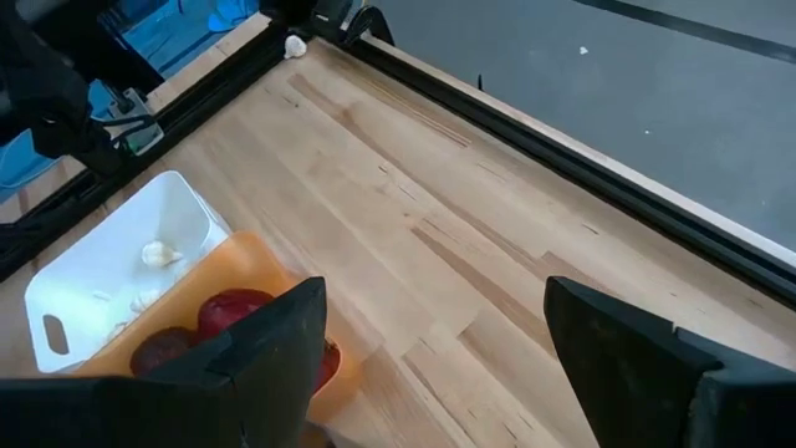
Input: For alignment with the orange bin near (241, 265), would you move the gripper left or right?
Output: left
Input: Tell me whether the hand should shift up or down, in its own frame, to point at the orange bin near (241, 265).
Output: down
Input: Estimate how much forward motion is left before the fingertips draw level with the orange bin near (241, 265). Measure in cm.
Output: 27.0 centimetres
